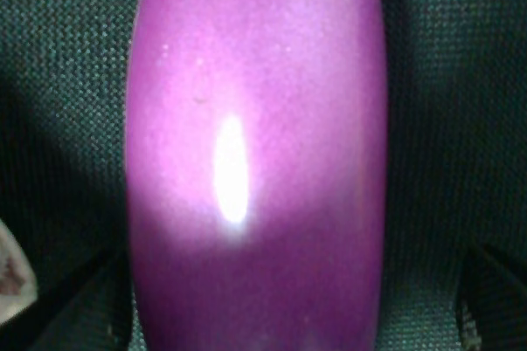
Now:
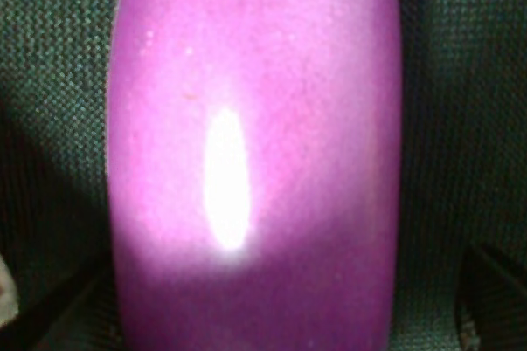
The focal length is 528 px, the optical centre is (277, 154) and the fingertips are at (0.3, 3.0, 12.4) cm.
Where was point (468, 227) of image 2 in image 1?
[453, 223]
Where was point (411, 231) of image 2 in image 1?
[400, 227]
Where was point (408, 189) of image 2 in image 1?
[397, 187]
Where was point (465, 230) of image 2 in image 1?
[450, 226]
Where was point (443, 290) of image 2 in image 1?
[430, 282]
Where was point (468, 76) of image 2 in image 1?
[451, 84]
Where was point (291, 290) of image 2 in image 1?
[288, 272]
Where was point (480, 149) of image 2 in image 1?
[462, 151]
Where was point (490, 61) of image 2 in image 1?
[470, 70]
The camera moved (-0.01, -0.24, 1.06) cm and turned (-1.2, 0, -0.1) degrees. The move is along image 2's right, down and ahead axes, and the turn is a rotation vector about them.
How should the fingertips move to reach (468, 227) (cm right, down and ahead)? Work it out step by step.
Same point in image 1: (453, 223)
Lens distortion: small, but the shift is too small to rely on once the turn is undone
Depth by eye ≈ 12.6 cm
Right of the camera = (x - centre x) · depth / focal length = (468 - 277) · 12.6 / 528 = 4.6 cm
Down from the camera = (y - centre y) · depth / focal length = (227 - 154) · 12.6 / 528 = 1.7 cm
Offset = (right, down, depth) - fingertips = (4.6, 1.7, 12.6) - (0.3, 3.0, 12.4) = (4.3, -1.3, 0.2) cm
If I closed now, would that point be between the fingertips? maybe
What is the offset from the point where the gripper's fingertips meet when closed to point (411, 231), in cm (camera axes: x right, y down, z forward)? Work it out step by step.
Same point in image 1: (400, 227)
Lens distortion: small
Corrected for the turn = (400, 227) rotated by (1.2, 0, 0.1) degrees = (400, 216)
Disparity in y = 216 - 231 = -15 px
Pixels from centre = 216 - 154 = 62 px
Depth = (focal length · move down - pixels from centre · move ahead) / disparity = (528 · (-0.24) - 62 · 1.06) / (-15) = (-126.72 - 65.72) / (-15) = -192.44 / (-15) = 12.8 cm
Right of the camera = (x - centre x) · depth / focal length = (411 - 277) · 12.8 / 528 = 3.2 cm
Down from the camera = (y - centre y) · depth / focal length = (231 - 154) · 12.8 / 528 = 1.9 cm
Offset = (right, down, depth) - fingertips = (3.2, 1.9, 12.8) - (0.3, 3.0, 12.4) = (2.9, -1.1, 0.4) cm
If I closed now, would that point be between the fingertips? maybe
